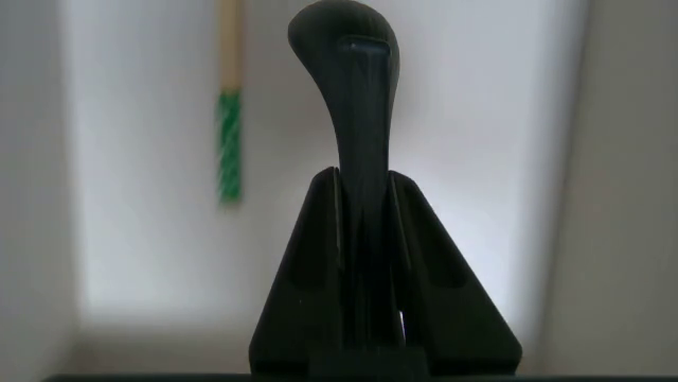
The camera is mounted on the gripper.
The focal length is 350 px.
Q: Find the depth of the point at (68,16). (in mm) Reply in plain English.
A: From the viewpoint of this photo, the point at (68,16) is 220 millimetres away.
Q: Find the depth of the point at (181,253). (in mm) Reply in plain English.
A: From the viewpoint of this photo, the point at (181,253) is 236 millimetres away.
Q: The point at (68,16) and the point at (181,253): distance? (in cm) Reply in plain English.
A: From the point at (68,16) to the point at (181,253) it is 16.9 centimetres.
